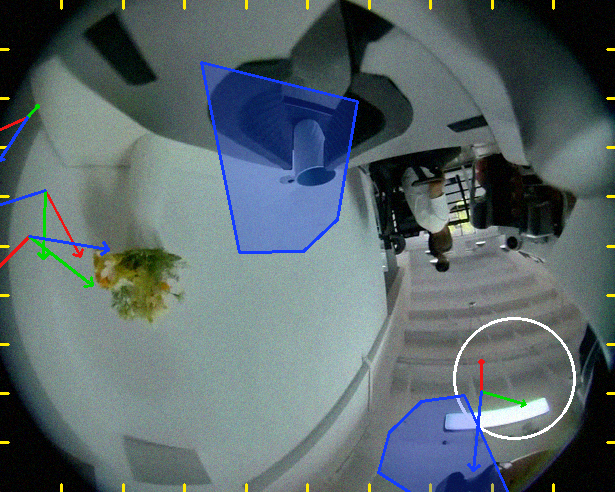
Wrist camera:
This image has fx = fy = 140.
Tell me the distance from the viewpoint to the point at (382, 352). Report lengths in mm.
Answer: 1366 millimetres
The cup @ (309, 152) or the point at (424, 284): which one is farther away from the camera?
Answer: the point at (424, 284)
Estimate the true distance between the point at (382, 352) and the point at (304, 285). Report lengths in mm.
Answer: 1570 millimetres
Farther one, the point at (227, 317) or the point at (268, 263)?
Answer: the point at (268, 263)
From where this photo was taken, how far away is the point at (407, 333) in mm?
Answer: 2760 millimetres
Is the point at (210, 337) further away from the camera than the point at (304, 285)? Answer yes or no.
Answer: no
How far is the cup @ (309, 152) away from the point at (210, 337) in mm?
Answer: 506 millimetres
